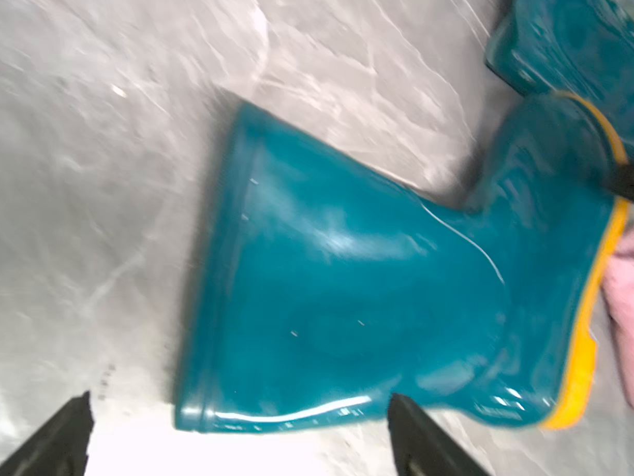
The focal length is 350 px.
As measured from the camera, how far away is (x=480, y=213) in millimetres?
271

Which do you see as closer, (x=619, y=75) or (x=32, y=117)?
(x=32, y=117)

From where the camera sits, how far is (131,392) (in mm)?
170

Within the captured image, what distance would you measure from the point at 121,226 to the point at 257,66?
135 mm

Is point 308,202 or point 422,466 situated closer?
point 422,466

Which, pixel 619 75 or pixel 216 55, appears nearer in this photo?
pixel 216 55

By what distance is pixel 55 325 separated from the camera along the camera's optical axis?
0.153 m

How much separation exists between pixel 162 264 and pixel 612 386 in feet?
1.453

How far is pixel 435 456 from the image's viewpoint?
8.1 centimetres

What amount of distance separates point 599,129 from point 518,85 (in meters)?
0.111

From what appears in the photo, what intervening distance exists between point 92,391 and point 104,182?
0.102 metres

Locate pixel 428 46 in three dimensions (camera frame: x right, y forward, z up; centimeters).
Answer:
(9.6, 32.4, 16.1)

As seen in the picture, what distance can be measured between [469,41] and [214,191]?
296mm

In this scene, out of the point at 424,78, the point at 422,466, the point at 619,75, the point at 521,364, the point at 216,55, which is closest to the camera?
the point at 422,466

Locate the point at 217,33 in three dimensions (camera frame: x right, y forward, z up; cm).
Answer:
(-6.6, 21.5, 12.7)

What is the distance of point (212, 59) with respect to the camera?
0.693 feet

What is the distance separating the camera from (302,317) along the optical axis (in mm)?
202

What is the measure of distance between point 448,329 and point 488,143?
0.188 meters

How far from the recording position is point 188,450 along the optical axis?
184 millimetres

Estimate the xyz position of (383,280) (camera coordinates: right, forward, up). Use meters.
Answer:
(0.038, 0.226, -0.024)

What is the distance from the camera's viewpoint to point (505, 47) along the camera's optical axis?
0.350 metres

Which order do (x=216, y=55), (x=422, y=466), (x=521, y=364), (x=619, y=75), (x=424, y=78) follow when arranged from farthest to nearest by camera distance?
(x=619, y=75), (x=424, y=78), (x=521, y=364), (x=216, y=55), (x=422, y=466)

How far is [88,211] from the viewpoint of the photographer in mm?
165
